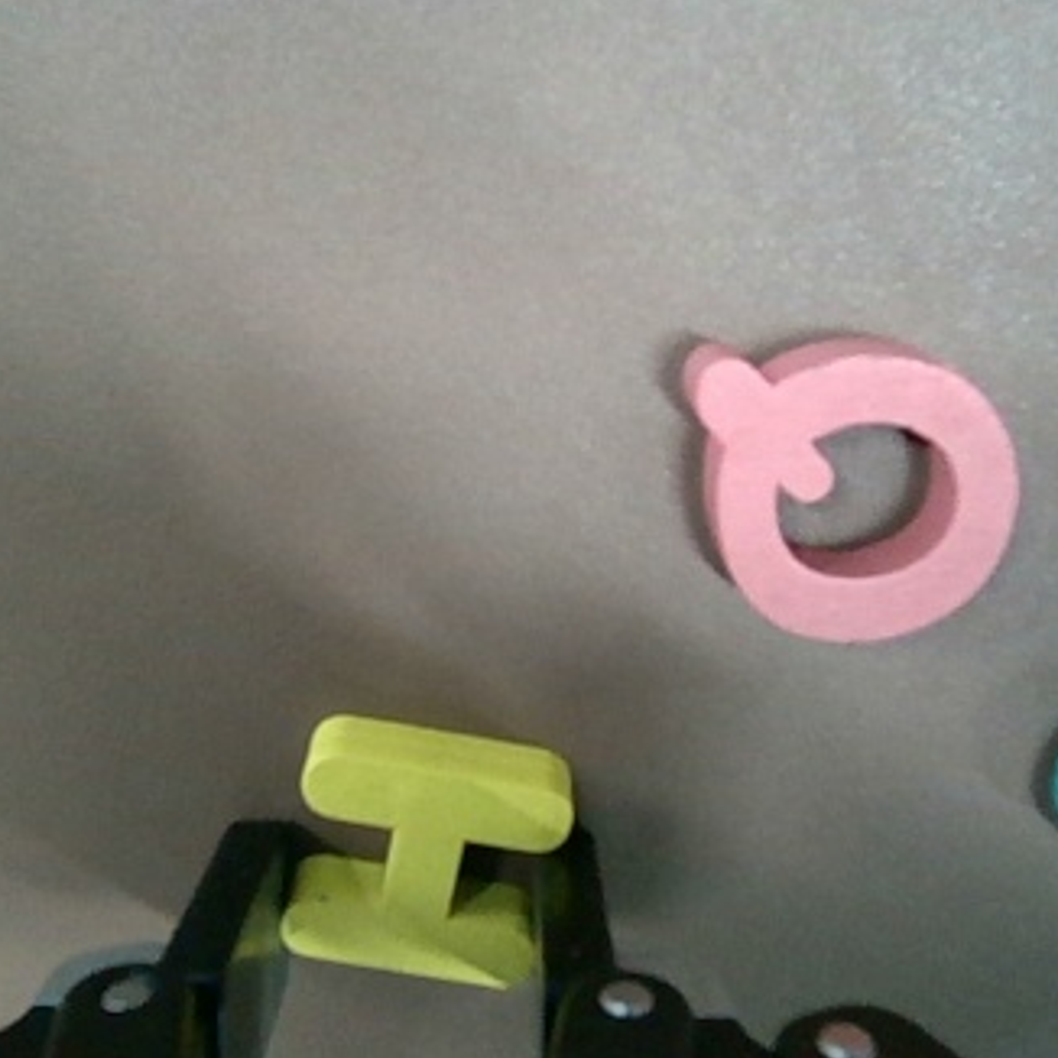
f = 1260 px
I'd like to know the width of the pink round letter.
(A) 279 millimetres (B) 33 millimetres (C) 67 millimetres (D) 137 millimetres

B

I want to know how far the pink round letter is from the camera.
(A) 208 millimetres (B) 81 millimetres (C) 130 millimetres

C

